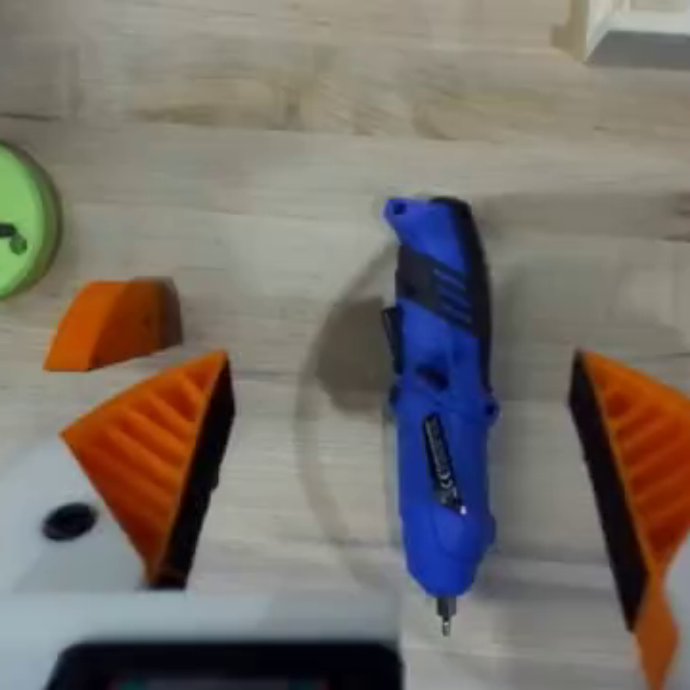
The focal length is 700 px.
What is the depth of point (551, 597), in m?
0.388
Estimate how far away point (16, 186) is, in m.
0.365
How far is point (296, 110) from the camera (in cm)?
37.5
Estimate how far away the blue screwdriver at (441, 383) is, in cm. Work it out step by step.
Actual span: about 20.1 cm
Opposite edges: (430, 200), (456, 601)
Apparent span = sqrt((456 - 430)^2 + (601 - 200)^2) = 402 px
Distance = focal length * actual span / apparent span = 700 * 20.1 / 402 = 35.0 cm
